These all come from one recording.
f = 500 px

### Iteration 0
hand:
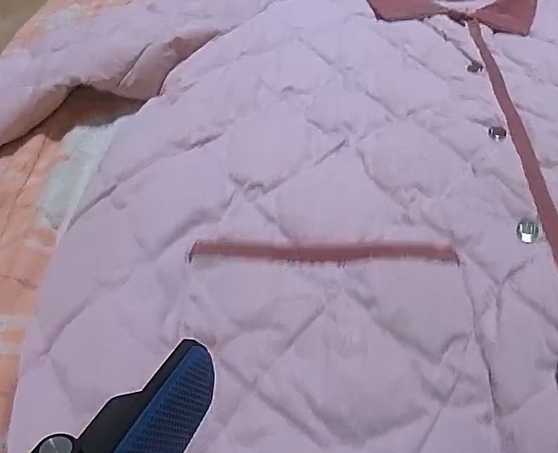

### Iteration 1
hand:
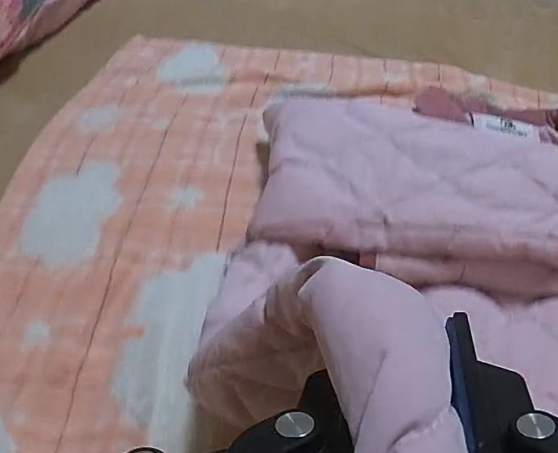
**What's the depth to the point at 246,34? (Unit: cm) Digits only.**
75.8

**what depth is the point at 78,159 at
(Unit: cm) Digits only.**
47.6

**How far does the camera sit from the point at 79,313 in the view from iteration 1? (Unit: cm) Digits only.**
32.7

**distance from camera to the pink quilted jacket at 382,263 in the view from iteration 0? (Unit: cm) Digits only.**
25.0

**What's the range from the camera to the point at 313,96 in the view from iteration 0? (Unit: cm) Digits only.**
36.9

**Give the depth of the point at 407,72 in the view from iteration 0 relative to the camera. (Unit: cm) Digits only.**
39.9

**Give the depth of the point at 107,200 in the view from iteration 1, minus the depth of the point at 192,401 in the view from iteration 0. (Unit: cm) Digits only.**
32.7

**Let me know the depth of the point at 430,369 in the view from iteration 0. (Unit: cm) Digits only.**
21.2

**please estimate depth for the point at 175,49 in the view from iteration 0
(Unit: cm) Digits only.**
40.5

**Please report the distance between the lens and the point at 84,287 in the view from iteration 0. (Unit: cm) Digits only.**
24.9

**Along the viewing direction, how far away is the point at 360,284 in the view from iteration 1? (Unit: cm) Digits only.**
10.2

